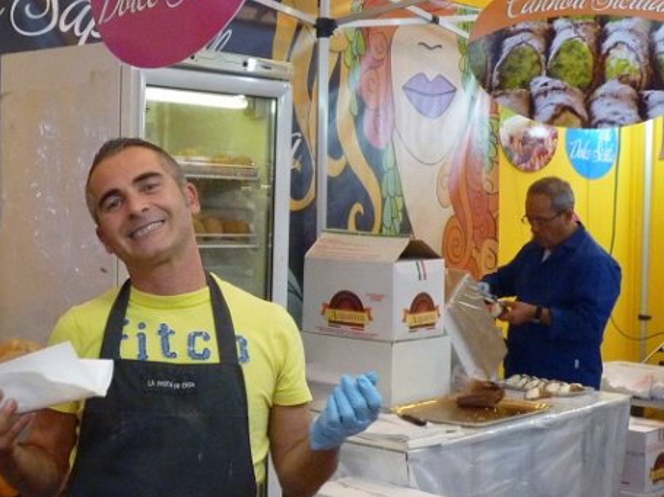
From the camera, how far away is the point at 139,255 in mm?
2438

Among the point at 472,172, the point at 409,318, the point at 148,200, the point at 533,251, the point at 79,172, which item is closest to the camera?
the point at 148,200

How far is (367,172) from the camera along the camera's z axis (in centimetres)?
692

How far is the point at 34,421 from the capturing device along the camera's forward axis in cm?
252

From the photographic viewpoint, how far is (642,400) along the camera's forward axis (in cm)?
741

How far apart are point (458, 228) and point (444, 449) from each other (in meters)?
3.17

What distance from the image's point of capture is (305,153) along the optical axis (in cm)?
640

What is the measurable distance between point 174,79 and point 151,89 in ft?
0.34

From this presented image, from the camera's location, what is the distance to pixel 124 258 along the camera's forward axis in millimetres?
2518

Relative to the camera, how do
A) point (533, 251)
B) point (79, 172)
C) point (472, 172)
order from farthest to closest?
point (472, 172) → point (533, 251) → point (79, 172)

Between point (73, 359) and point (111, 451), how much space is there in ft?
1.39

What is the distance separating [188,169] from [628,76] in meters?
1.84

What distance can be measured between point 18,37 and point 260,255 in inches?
56.6

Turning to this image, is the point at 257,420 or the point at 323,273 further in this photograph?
the point at 323,273

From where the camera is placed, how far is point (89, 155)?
4142 millimetres

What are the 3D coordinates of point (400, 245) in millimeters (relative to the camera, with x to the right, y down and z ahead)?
(312, -15, 5290)

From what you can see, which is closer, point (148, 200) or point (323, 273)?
point (148, 200)

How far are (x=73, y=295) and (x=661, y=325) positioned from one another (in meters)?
7.04

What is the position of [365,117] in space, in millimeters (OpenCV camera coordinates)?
(198, -808, 6888)

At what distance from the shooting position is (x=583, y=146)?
8856 millimetres

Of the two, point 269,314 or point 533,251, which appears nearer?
point 269,314

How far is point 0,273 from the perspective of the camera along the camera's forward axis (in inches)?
179

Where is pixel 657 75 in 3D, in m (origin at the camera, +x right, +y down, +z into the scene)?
(1.31, -0.71, 4.74)
